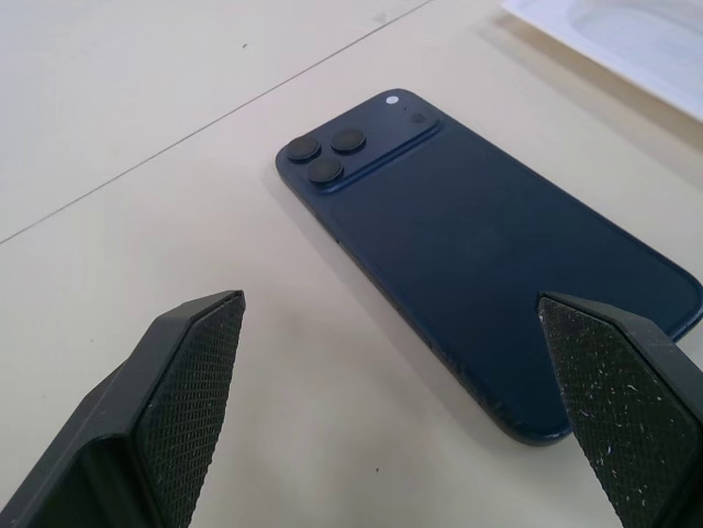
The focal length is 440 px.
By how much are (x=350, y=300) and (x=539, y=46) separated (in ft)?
0.563

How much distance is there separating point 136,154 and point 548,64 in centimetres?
21.5

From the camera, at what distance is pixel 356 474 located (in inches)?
4.58

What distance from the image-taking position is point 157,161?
0.723ft

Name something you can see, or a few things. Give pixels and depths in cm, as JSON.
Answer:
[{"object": "phone", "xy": [483, 253], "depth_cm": 15.1}]

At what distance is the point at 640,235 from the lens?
5.66 inches

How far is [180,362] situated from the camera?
68 mm

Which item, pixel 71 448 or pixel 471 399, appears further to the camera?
pixel 471 399

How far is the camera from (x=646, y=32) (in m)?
0.208

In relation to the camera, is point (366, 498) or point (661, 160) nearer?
point (366, 498)

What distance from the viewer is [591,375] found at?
80 mm

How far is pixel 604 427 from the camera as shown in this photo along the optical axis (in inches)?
2.98

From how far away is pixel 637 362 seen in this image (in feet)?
0.222

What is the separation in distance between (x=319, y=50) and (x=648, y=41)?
0.170 meters

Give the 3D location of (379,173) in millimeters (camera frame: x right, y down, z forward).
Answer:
(11, -39, 180)

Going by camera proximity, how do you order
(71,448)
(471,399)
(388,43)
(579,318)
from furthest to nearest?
(388,43) > (471,399) > (579,318) > (71,448)

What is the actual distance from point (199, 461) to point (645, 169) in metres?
0.176

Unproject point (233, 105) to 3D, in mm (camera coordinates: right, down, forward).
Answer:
(-66, -89, 238)
